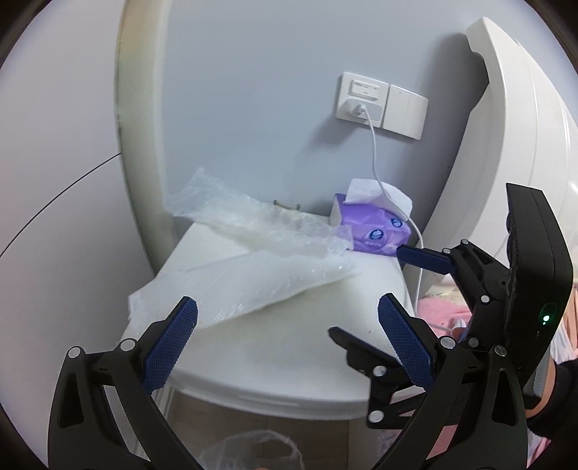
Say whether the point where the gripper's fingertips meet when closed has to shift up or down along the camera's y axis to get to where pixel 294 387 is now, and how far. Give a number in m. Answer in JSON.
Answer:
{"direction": "down", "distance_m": 0.118}

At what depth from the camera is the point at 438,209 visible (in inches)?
15.02

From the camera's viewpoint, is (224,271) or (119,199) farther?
(119,199)

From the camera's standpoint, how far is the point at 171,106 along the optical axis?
337mm

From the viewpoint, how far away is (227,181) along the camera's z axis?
43.1 centimetres

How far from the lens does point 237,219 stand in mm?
379

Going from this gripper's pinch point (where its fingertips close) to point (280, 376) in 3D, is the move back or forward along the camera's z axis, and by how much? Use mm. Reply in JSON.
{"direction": "forward", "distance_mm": 65}

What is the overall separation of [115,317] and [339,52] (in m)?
0.661

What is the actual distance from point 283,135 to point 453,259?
1.105ft

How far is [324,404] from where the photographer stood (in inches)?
7.35

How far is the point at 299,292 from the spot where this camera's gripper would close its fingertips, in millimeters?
169

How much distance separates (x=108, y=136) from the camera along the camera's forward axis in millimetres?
264

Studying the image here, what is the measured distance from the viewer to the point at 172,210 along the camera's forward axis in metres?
0.364

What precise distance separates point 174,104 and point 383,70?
39.1 centimetres

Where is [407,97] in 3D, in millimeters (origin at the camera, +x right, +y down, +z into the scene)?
(216, -247, 299)

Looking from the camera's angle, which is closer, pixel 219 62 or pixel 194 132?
pixel 219 62

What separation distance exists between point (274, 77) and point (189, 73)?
0.160 metres

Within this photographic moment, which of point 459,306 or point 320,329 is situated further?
point 459,306

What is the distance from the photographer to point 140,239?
1.427 ft

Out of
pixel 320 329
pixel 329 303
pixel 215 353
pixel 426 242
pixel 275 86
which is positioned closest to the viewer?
pixel 215 353

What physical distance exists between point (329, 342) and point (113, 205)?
42.5 cm

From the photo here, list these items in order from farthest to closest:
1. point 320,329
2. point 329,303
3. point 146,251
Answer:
point 146,251, point 329,303, point 320,329

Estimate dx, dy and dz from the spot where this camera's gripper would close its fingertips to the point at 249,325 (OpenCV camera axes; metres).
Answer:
(-0.043, 0.069, 0.111)

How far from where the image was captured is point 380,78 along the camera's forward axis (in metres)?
0.291

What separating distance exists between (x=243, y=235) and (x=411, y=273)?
38.2 centimetres

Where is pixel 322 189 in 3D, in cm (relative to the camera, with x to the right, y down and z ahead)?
(7.0, -9.2, 43.0)

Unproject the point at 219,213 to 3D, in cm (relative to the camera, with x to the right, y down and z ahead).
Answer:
(-11.9, -4.0, 38.4)
